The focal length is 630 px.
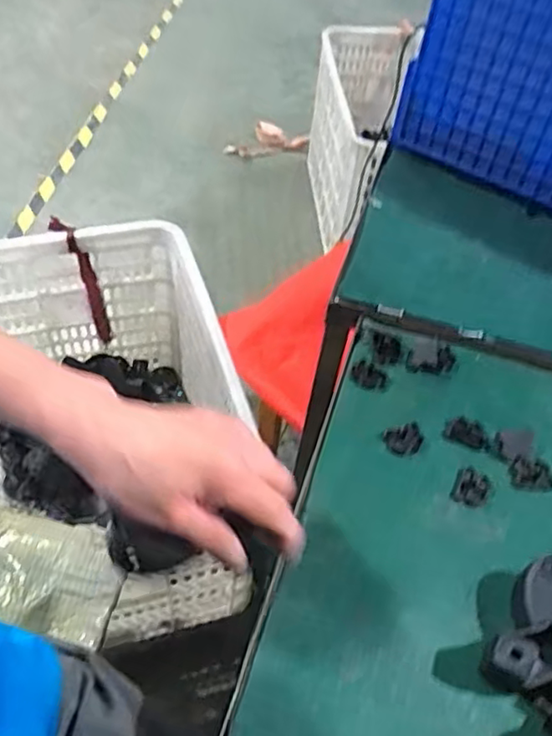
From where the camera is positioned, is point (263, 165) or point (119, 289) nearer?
point (119, 289)

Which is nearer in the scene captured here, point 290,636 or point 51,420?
point 51,420

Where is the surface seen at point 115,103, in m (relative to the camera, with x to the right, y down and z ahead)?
(-0.541, -0.862, 2.172)

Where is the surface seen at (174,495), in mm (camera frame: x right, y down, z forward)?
(-55, 69, 326)

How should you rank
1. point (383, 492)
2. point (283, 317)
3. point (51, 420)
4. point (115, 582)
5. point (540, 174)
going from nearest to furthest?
point (51, 420), point (383, 492), point (115, 582), point (540, 174), point (283, 317)

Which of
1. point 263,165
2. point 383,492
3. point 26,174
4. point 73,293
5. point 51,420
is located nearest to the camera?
point 51,420

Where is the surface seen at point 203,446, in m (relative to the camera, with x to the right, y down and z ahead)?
(-0.040, 0.044, 0.334)

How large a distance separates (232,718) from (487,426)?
0.296 m

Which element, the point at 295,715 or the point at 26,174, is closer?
the point at 295,715

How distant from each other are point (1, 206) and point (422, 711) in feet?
5.617

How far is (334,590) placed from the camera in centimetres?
42.6

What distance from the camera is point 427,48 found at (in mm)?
704

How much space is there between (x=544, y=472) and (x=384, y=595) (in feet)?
0.549

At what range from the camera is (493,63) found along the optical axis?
0.654 meters

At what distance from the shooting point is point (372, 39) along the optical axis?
1735 millimetres

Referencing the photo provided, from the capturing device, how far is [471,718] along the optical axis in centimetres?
37.9

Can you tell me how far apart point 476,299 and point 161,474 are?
16.17 inches

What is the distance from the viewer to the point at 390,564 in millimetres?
441

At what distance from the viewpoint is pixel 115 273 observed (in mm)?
1164

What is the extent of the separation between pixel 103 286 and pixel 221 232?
77.8 cm

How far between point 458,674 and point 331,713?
0.087 meters

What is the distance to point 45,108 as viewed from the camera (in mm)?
2011

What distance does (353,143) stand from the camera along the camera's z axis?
4.791 ft
